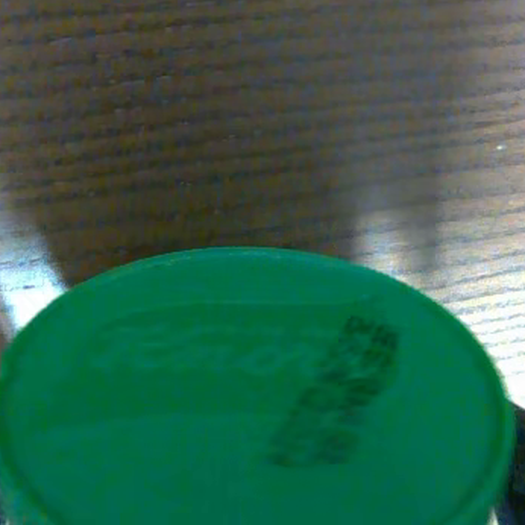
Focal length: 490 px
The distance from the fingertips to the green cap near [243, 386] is 0.030 metres.
